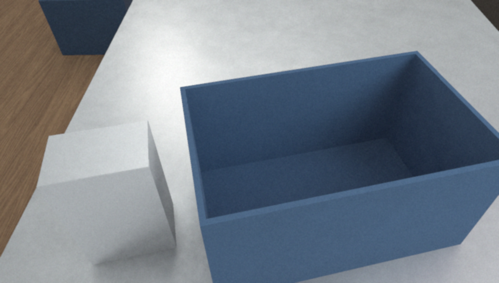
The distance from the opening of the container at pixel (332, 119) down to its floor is 0.179 m.
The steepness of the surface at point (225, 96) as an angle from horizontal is 90 deg.
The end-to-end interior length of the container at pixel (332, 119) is 0.346 m.
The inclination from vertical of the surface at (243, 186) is 90 deg.
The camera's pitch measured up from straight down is 44 deg.
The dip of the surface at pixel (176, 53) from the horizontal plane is 0 deg.
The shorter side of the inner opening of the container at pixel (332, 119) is 0.213 m.
